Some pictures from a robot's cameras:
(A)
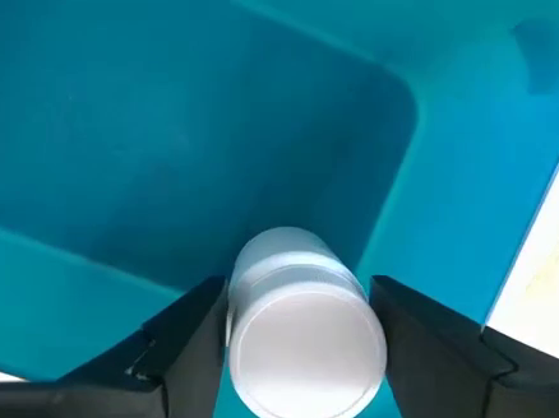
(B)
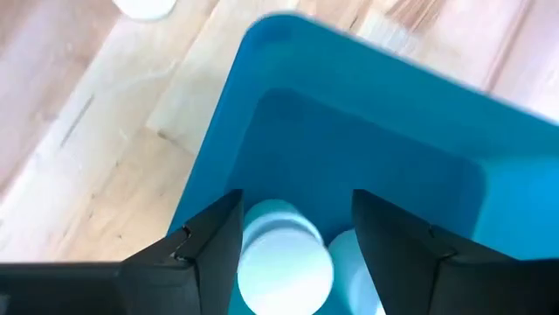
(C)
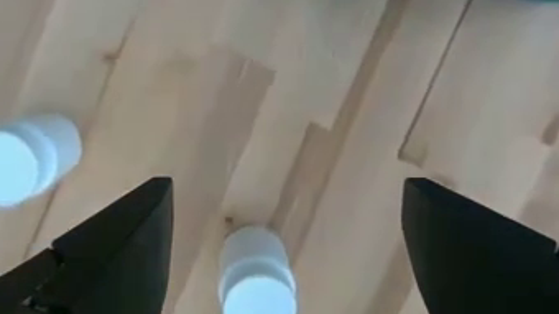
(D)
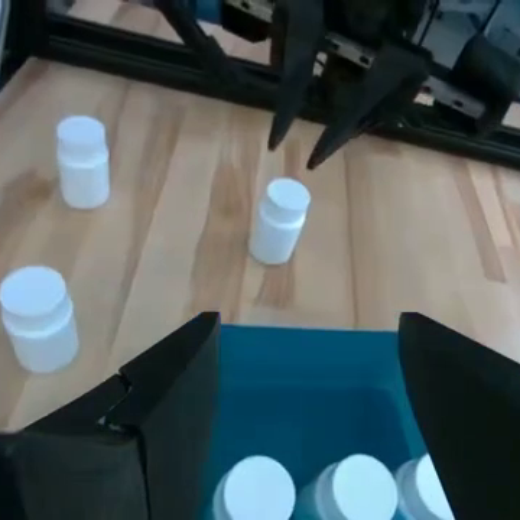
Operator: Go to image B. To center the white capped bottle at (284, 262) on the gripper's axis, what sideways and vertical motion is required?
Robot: 8 millimeters to the left, 12 millimeters down.
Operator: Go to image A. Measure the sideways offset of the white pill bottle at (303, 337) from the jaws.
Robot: 3 millimeters to the left.
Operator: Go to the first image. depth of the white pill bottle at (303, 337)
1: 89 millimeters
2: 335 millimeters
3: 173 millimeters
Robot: 1
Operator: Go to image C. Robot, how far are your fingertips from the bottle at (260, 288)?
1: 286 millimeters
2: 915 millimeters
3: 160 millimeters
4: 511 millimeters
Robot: 3
